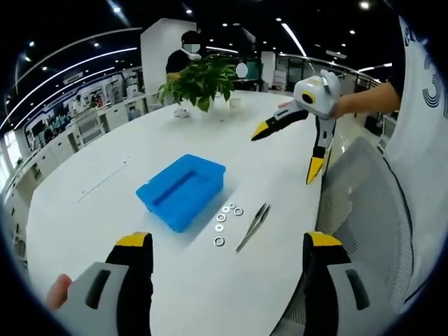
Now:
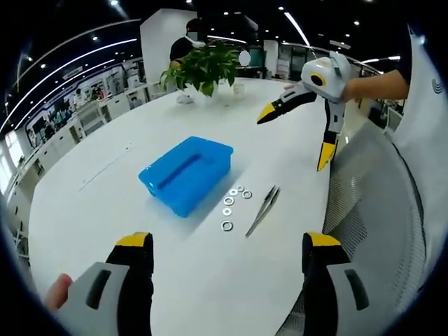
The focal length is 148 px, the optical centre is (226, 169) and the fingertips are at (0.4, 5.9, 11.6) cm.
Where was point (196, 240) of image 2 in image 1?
[190, 253]
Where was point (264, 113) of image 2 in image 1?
[258, 131]
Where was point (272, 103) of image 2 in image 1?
[266, 121]
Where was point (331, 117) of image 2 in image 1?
[320, 133]
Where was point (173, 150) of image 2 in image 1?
[169, 167]
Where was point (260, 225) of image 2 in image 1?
[250, 240]
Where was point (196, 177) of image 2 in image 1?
[190, 194]
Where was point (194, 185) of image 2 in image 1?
[188, 203]
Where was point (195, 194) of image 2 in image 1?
[190, 211]
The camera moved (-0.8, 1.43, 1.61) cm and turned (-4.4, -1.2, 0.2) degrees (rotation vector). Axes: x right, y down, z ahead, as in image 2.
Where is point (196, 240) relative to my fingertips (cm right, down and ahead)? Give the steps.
Same point in image 1: (190, 253)
Lens distortion: too large to triangulate
Depth ≈ 21.1 cm
Right of the camera ≈ -4.8 cm
Down from the camera ≈ 11.3 cm
Offset = (right, down, depth) - fingertips = (-4.8, 11.3, 21.1) - (0.4, 5.9, 11.6) = (-5.2, 5.4, 9.5) cm
Between the fingers? no
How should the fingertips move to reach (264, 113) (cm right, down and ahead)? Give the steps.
Same point in image 1: (258, 131)
Lens distortion: small
With the camera's turn undone = (258, 131) rotated by (4.4, 1.2, -0.2) degrees = (262, 118)
Disparity in y = 118 - 113 = 5 px, too small to triangulate
Depth ≈ 27.4 cm
Right of the camera ≈ 7.4 cm
Down from the camera ≈ -11.0 cm
Offset = (right, down, depth) - fingertips = (7.4, -11.0, 27.4) - (0.4, 5.9, 11.6) = (7.0, -16.9, 15.8) cm
Between the fingers? no
